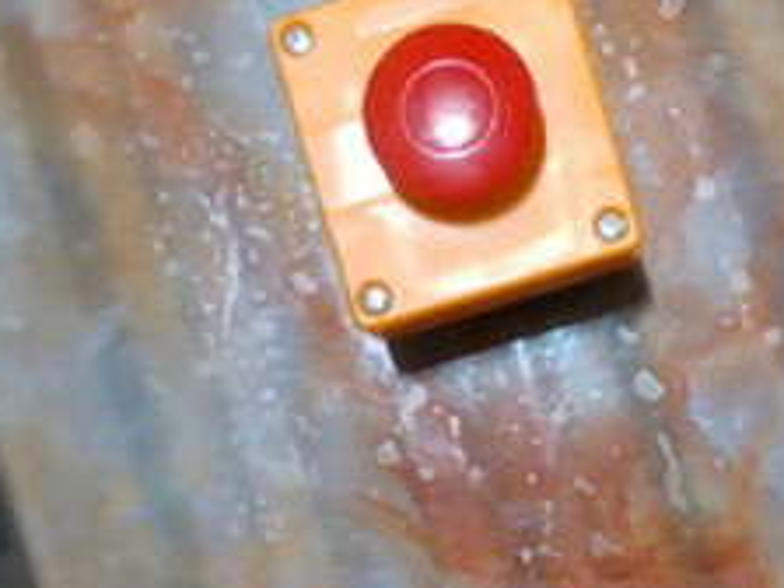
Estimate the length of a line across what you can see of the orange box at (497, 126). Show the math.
Actual size ≈ 7.0 cm
Opposite edges: (316, 181), (601, 96)
Size in the image = √((601 − 316)² + (181 − 96)²) = 297 px
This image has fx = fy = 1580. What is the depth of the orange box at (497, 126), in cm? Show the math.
Distance = focal length × actual size / size in the image = 1580 × 7.0 / 297 = 37.2 cm
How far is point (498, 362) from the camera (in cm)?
43.8
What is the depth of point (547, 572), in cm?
43.6
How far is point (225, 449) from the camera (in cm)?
44.2
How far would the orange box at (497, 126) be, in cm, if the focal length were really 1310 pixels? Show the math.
Distance = focal length × actual size / size in the image = 1310 × 7.0 / 297 = 30.9 cm
